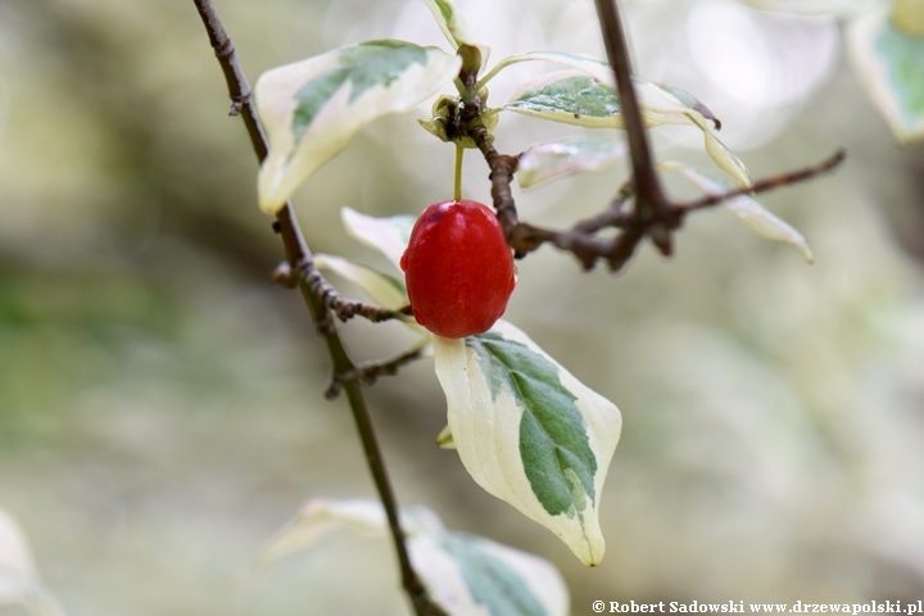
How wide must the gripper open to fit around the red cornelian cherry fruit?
0.5 inches
